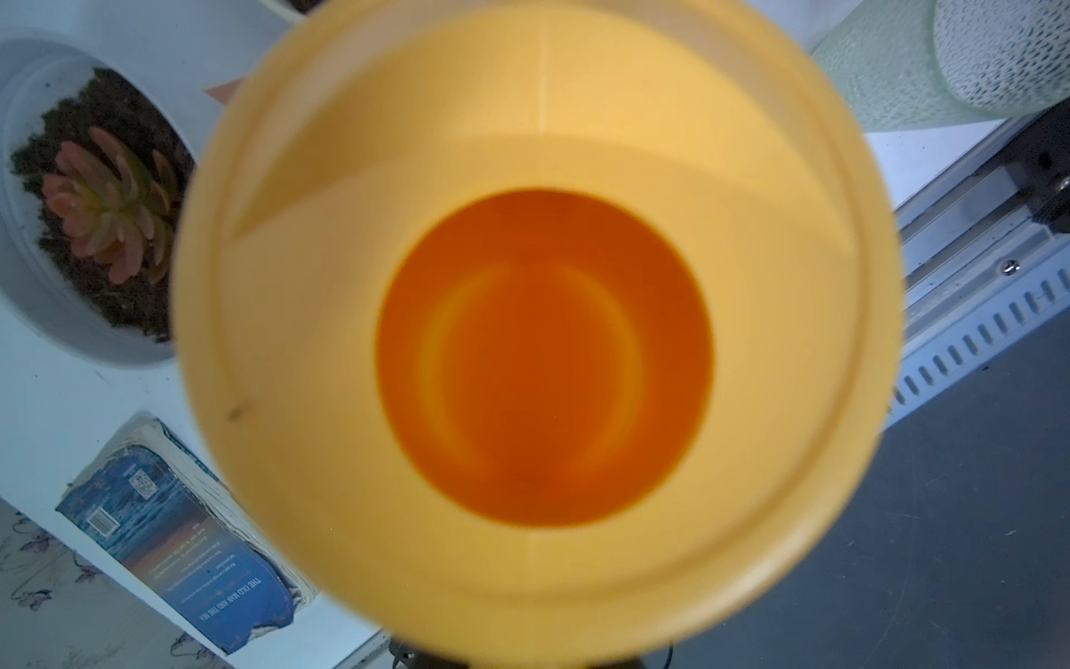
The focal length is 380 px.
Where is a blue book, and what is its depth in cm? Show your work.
Location: (180, 535)
Edges: (98, 457), (289, 623)
Size in pixels = √((289 - 98)² + (623 - 457)²) = 253 px
Physical size ≈ 21.0 cm
Distance from the camera = focal length × physical size / size in pixels = 380 × 21.0 / 253 = 31.5 cm
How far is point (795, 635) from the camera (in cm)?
34.8
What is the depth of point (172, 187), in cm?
17.3
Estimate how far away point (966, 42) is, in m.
0.144
